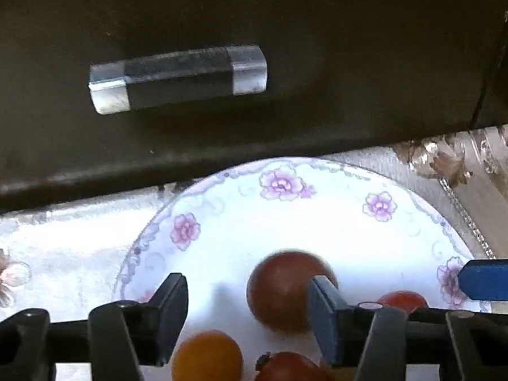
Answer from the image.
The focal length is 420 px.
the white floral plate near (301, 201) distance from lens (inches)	9.6
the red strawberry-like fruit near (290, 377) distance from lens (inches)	6.3
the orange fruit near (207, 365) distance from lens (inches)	6.5
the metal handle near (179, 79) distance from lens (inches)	8.0
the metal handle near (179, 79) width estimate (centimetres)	2.7
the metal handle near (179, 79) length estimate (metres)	0.089
